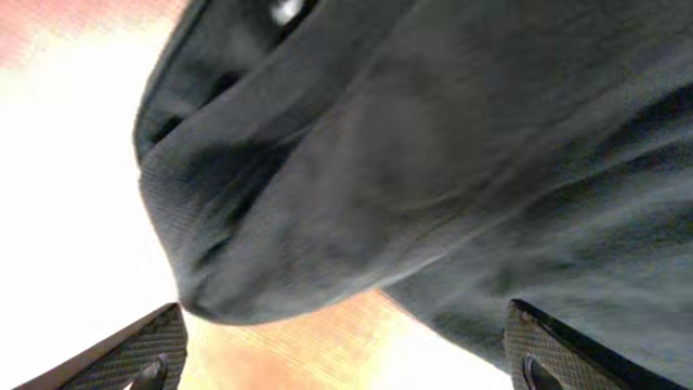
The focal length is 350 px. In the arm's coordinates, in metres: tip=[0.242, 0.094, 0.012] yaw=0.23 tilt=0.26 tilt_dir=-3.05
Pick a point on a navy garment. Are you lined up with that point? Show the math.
Navy garment: pixel (427, 150)
Spot straight below the gripper: (362, 272)
Gap right in the image ≈ 0.016 m
Gap up in the image ≈ 0.040 m
Image right, in the arm's axes = (cos(yaw), sin(yaw)) = (cos(0.23), sin(0.23)) = (0.974, 0.228)
Image up, in the arm's axes = (-sin(yaw), cos(yaw)) = (-0.228, 0.974)
Move = gap right × image right + gap up × image up = 0.016 × (0.974, 0.228) + 0.040 × (-0.228, 0.974) = (0.006, 0.043) m
New position = tip + move = (0.242, 0.094) + (0.006, 0.043) = (0.248, 0.137) m
Distance to move = √(0.006² + 0.043²) = 0.043 m
Lined up (within 0.02 m)? 0.043 ≥ 0.02, so no
